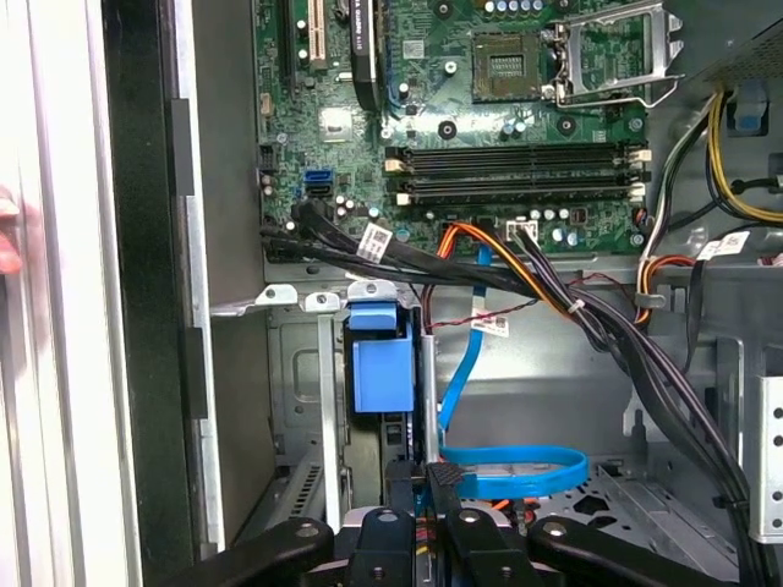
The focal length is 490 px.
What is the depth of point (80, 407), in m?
0.343
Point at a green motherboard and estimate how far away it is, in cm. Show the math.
Position in the image: (466, 70)
Edge pixels: (258, 127), (645, 127)
Size in pixels = 645 - 258 = 387 px
True size: about 24.3 cm
Depth = focal length * true size / size in pixels = 490 * 24.3 / 387 = 30.8 cm
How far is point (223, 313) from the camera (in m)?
0.175
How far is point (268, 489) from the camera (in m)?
0.300
